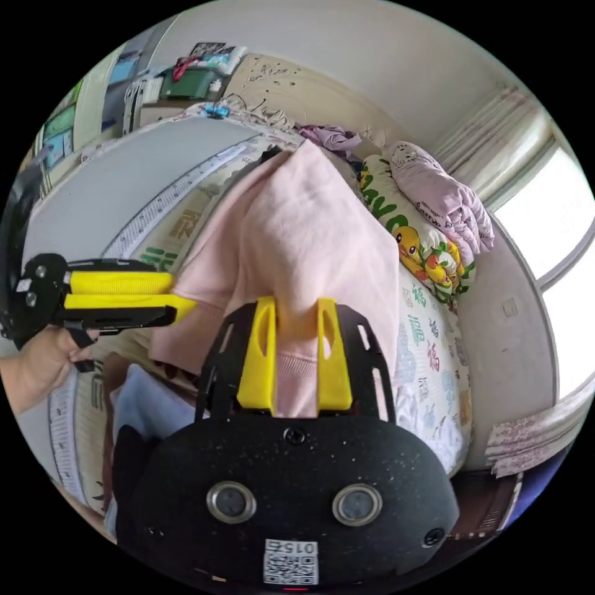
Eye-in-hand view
Find the distance between point (359, 168) and the camera.
=> 44.6 inches.
Report the depth value at point (436, 269).
=> 26.1 inches.
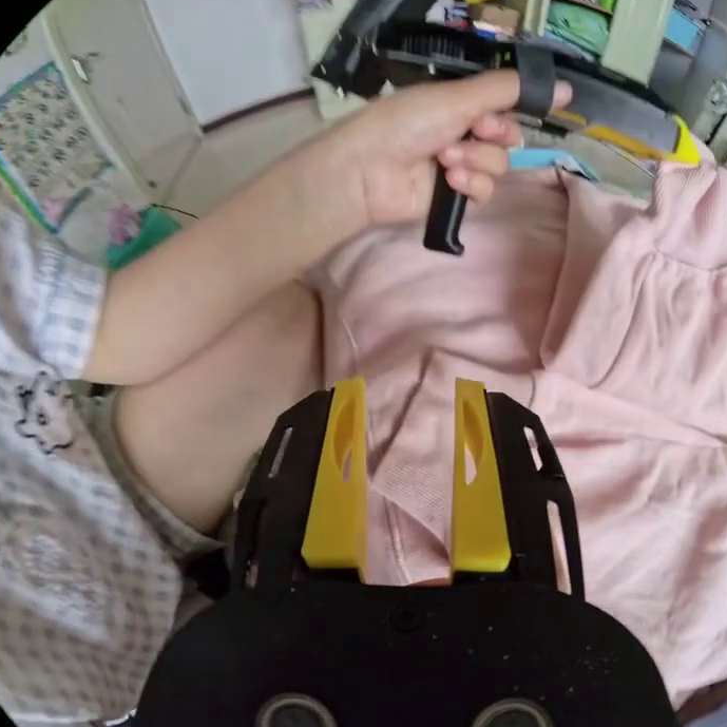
Find the distance between point (523, 199) and the camera.
=> 10.2 inches.
Report the depth value at point (634, 406).
=> 6.0 inches.
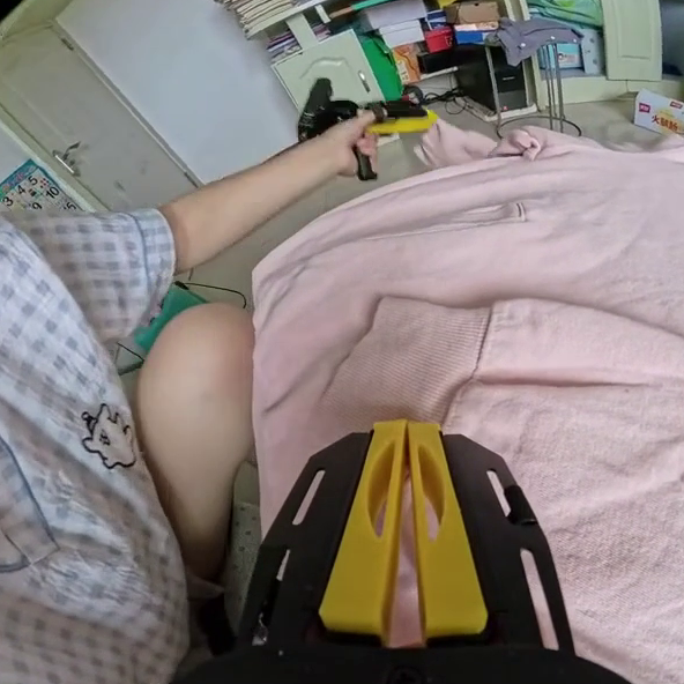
Find the distance between point (653, 377) and the camera.
=> 5.4 inches.
Report the depth value at point (609, 177).
=> 10.5 inches.
